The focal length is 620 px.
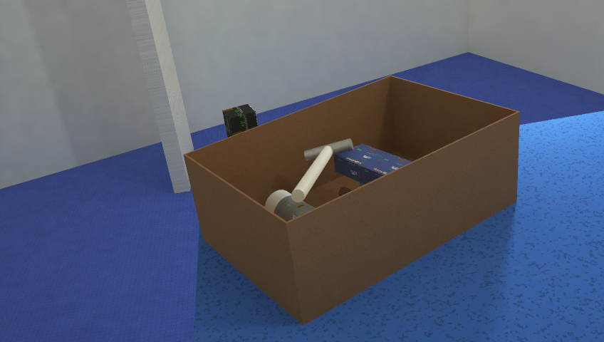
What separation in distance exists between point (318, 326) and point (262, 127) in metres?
0.503

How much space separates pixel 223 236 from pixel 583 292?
27.75 inches

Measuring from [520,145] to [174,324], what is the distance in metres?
1.555

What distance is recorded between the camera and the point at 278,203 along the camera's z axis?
4.596 ft

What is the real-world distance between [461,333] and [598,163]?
0.705 m

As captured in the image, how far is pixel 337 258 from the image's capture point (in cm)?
113.5

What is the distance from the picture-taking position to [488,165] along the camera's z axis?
1.312 meters

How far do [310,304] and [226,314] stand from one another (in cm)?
17.4

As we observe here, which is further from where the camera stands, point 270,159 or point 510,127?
point 270,159

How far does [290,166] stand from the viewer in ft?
4.978

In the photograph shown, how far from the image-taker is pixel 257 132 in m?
1.430

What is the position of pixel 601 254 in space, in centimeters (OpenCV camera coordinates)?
(58.0, 16.2, 120.9)

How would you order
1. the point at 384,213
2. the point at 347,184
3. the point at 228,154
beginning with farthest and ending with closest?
1. the point at 347,184
2. the point at 228,154
3. the point at 384,213

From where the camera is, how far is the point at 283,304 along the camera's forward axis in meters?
1.179

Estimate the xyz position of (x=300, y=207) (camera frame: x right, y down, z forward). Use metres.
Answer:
(-0.002, 0.080, 1.358)

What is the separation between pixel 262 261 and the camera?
1.187 metres

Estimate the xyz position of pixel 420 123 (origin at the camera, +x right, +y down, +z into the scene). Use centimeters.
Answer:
(30.1, -12.0, 158.7)

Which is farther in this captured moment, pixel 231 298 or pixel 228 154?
pixel 228 154

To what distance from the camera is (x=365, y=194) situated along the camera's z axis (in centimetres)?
112.4

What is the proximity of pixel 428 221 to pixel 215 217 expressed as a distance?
441mm

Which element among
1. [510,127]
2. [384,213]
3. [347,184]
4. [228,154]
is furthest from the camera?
[347,184]

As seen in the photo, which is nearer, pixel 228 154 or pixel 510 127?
pixel 510 127

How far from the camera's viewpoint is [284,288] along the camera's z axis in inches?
45.05
